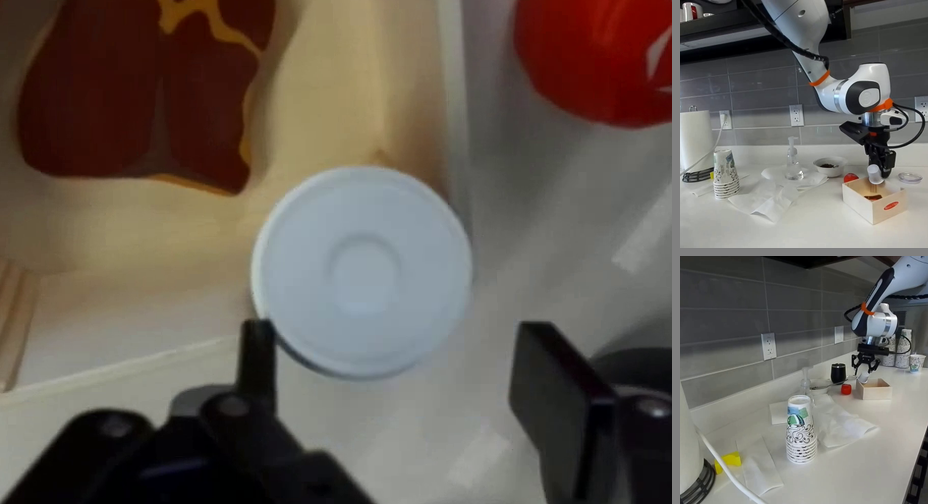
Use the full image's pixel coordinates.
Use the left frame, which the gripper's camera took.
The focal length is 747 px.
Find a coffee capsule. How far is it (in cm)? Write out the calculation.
Position in the image: (363, 273)
Edge pixels: (289, 193), (432, 351)
Size in pixels = √((432 - 289)² + (351 - 193)²) = 213 px
Real size ≈ 4.7 cm
Distance from the camera = focal length × real size / size in pixels = 747 × 4.7 / 213 = 16.5 cm
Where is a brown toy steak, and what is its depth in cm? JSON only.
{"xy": [151, 74], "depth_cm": 19.6}
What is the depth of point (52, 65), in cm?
19.4
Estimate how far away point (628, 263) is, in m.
0.261
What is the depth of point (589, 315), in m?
0.269
